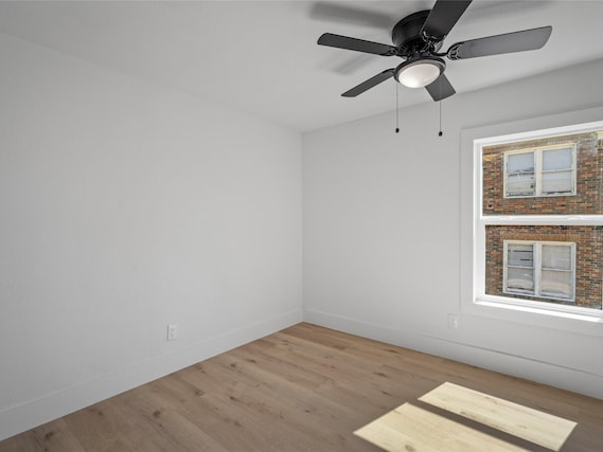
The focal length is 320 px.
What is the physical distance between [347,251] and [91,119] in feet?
9.10

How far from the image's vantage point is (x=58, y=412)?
212 centimetres

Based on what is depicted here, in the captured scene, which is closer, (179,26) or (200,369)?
(179,26)

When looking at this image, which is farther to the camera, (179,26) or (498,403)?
(498,403)

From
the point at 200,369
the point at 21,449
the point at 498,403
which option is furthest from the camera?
the point at 200,369

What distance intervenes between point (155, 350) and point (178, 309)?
370 millimetres

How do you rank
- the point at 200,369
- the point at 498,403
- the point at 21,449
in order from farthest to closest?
1. the point at 200,369
2. the point at 498,403
3. the point at 21,449

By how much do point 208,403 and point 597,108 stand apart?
11.6 feet

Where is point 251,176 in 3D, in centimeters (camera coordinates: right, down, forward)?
(-55, -55, 353)

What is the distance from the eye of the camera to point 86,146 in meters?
2.28

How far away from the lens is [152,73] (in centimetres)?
251

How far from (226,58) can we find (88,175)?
1303 millimetres

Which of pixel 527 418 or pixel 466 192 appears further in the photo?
pixel 466 192

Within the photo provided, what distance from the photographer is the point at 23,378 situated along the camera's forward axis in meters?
1.99

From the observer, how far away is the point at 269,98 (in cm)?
306

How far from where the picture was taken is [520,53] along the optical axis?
2.26 m

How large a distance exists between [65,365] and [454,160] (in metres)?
3.54

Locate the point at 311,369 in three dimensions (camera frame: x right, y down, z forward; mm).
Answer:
(82, 1278, 2846)

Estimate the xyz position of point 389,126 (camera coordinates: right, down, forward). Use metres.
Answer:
(0.93, -1.06, 3.43)

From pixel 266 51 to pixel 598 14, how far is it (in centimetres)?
196

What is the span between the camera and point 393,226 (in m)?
3.43

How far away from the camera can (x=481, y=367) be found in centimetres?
287

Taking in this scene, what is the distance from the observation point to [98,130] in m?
2.34
